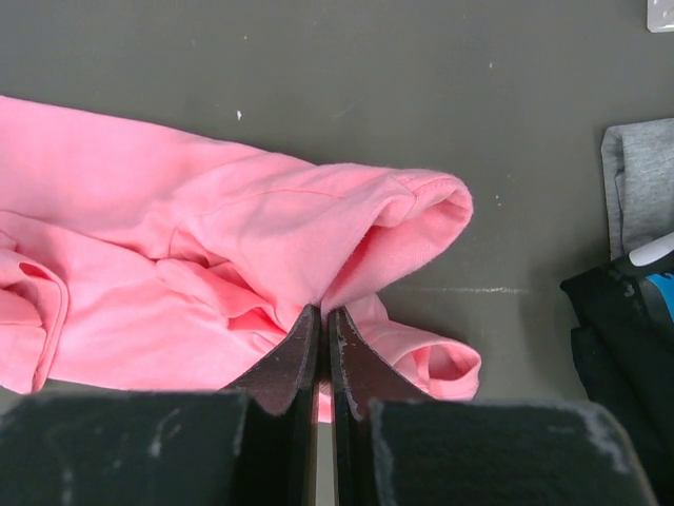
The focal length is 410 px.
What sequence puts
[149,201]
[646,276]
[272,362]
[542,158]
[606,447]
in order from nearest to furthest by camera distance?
[606,447] < [272,362] < [646,276] < [542,158] < [149,201]

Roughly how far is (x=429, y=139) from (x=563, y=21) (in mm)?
109

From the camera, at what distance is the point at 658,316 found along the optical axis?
0.716ft

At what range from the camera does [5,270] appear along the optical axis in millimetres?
284

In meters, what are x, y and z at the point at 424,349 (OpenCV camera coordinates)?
(0.057, 0.060, 0.265)

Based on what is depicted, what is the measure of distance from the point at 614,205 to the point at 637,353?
9.2 centimetres

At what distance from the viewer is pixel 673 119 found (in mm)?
241

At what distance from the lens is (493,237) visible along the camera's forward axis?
0.881ft

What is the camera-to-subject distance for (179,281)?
28.0cm

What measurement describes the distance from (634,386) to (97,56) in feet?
1.304

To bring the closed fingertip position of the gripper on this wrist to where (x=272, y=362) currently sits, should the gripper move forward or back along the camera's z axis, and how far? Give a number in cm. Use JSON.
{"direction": "back", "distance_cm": 5.7}

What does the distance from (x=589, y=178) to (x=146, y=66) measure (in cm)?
30.6

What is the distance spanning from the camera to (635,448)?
22.2 cm

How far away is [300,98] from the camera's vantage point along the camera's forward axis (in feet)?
0.906

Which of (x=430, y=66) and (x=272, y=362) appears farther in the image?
(x=430, y=66)

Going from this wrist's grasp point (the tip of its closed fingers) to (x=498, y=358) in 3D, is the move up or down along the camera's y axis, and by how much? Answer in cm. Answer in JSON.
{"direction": "down", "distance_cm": 4.8}

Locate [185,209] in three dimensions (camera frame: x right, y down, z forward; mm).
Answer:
(-101, -32, 276)

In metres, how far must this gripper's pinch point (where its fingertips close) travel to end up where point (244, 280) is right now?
0.132

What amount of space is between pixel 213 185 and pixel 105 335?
0.460ft

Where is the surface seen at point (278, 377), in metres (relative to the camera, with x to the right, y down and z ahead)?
(-0.012, 0.024, 0.083)

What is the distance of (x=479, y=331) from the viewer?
0.896 feet

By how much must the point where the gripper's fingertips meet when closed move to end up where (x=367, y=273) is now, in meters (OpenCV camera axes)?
(0.015, -0.014, 0.001)

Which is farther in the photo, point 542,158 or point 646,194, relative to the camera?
point 542,158

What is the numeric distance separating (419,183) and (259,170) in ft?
0.459

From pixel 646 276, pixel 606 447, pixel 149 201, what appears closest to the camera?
pixel 606 447

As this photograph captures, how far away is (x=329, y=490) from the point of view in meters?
0.108

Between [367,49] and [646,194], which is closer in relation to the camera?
[646,194]
